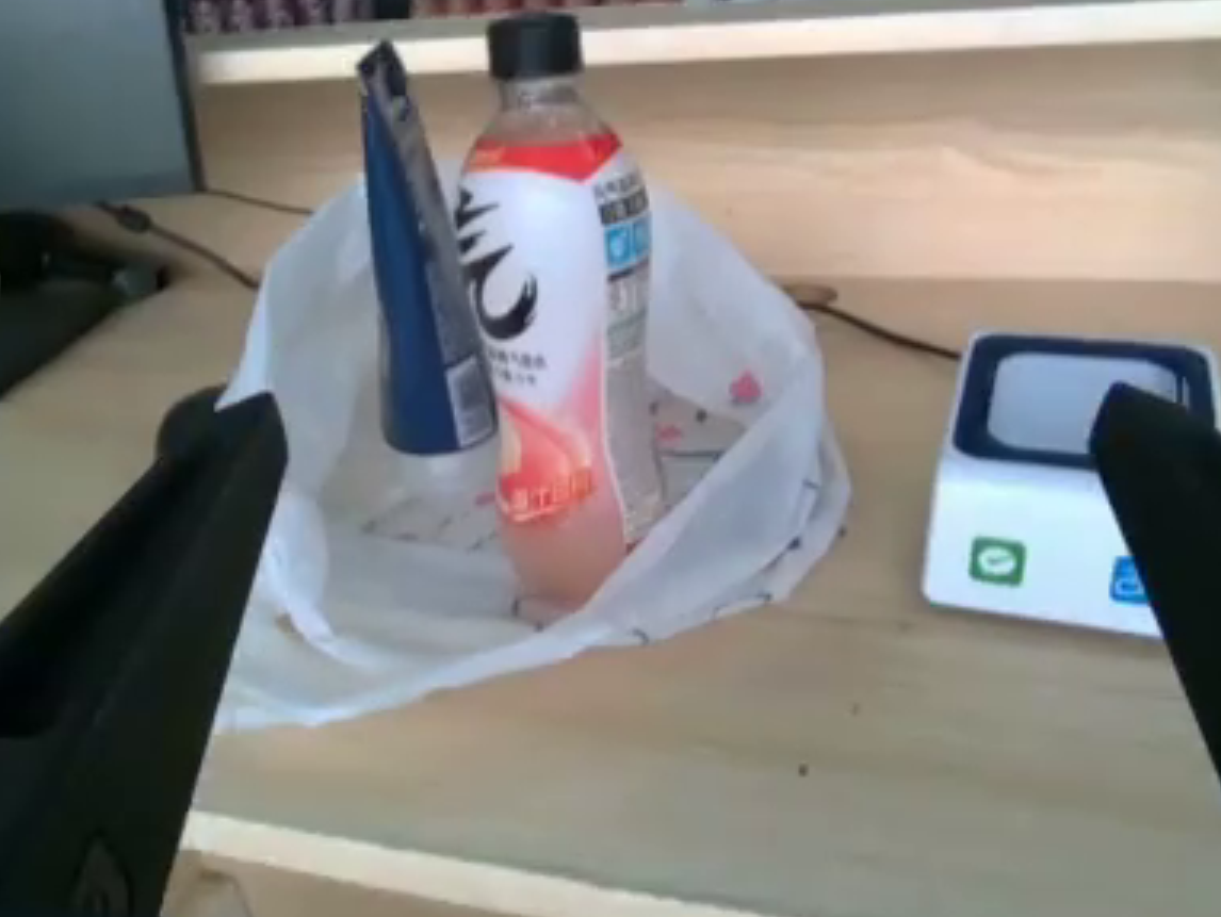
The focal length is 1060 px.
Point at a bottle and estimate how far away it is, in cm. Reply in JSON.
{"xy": [554, 206], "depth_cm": 32.7}
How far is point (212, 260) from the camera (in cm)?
77.9
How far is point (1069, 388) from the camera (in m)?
0.41
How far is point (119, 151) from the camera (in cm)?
65.0
